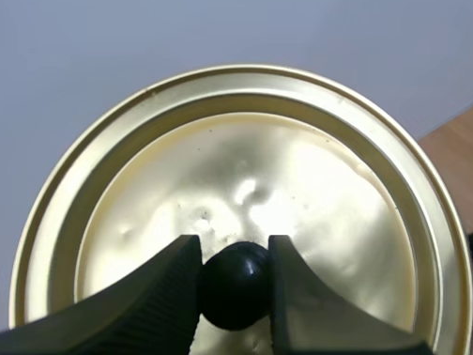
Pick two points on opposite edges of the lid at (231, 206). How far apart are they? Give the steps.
True size ≈ 15.7 cm
Edge pixels: (46, 183), (463, 237)
Size in pixels = √((463 − 46)² + (237 − 183)²) = 420 px
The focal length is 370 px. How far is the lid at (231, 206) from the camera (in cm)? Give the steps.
Distance from the camera = focal length × true size ÷ size in pixels = 370 × 15.7 ÷ 420 = 13.8 cm
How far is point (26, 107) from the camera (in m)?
0.25
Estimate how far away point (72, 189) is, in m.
0.14
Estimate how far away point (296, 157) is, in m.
0.15
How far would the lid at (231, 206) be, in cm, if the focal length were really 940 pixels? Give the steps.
Distance from the camera = focal length × true size ÷ size in pixels = 940 × 15.7 ÷ 420 = 35.1 cm
